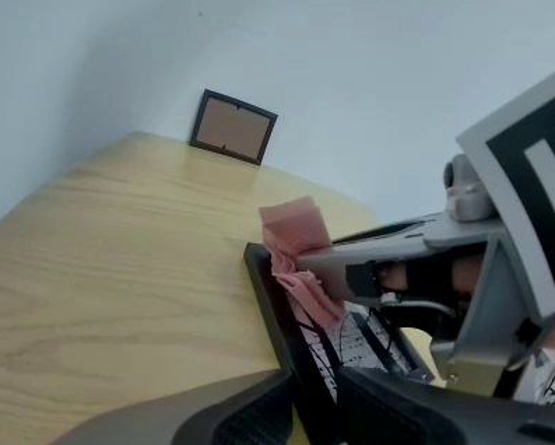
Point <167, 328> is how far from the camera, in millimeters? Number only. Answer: 103
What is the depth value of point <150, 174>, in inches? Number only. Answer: 10.0
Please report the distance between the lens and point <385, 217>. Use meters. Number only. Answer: 0.613
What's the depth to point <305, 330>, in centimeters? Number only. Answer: 11.7
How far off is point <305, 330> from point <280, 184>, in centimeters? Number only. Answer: 31.7
